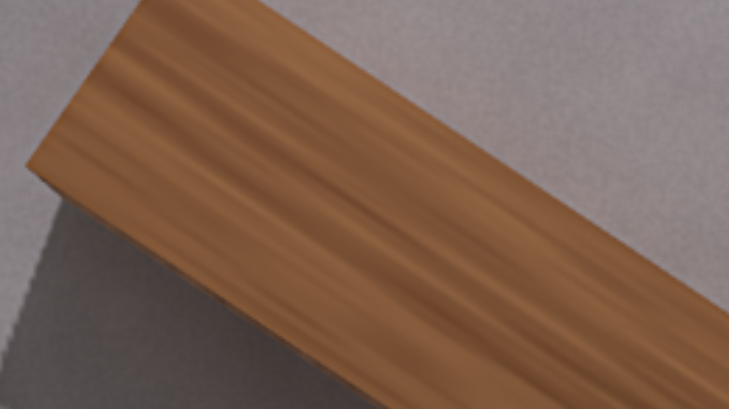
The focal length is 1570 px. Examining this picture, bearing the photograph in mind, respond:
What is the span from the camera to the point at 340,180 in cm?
16.4

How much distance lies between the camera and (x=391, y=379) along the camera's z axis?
0.161m

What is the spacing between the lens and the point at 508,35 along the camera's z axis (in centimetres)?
19.0

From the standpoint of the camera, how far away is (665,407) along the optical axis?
0.162 metres

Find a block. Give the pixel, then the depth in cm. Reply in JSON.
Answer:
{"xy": [413, 267], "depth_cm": 16.3}
